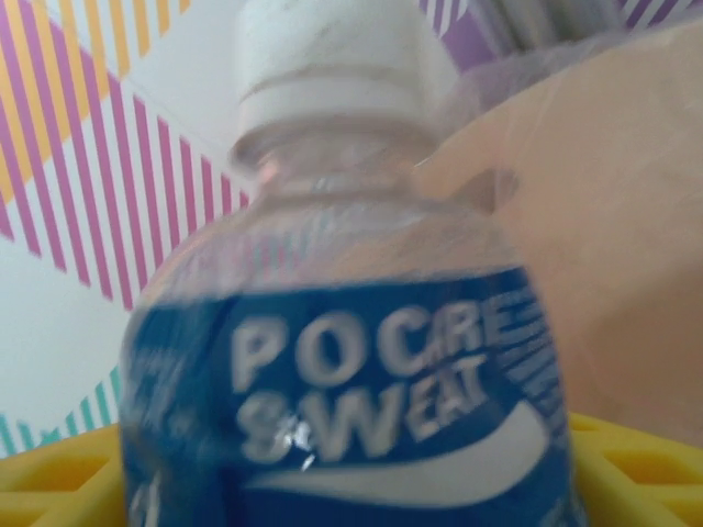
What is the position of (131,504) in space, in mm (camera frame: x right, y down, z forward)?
(-31, 35, 62)

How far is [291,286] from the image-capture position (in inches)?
2.36

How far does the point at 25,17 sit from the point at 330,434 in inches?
8.01

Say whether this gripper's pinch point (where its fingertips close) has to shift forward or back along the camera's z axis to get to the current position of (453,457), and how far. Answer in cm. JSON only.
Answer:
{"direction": "back", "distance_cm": 3.9}

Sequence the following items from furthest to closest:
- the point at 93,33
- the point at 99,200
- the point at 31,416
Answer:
the point at 31,416, the point at 99,200, the point at 93,33

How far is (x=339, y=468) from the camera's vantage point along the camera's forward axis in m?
0.051

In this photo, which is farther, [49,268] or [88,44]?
[49,268]

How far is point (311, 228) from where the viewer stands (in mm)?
72

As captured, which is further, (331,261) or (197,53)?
(197,53)

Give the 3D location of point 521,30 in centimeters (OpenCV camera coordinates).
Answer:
(8.5, -11.4, 20.7)

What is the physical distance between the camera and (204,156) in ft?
0.681

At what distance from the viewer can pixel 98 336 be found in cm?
22.7

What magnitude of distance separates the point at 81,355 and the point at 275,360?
0.220 meters

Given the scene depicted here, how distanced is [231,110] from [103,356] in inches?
5.81

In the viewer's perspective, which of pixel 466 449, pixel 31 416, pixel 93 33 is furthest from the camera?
pixel 31 416

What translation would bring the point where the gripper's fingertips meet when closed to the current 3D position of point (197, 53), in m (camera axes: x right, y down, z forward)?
(-0.067, -0.129, 0.096)

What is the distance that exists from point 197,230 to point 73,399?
0.120 m

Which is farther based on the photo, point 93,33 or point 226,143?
point 226,143

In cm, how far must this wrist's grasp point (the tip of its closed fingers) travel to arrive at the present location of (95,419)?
21.8

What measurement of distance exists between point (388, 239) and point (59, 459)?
0.064 m

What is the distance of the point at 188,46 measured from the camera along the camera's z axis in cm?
18.7

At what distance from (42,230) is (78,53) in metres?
0.080

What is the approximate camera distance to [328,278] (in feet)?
0.200

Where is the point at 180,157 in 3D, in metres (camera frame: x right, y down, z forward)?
(-0.079, -0.051, 0.204)

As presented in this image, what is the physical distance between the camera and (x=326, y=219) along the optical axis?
7.5 cm

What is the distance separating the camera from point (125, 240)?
0.212 metres

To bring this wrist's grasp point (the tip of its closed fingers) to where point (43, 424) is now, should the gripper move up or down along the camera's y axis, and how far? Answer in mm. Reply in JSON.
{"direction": "down", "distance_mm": 53}
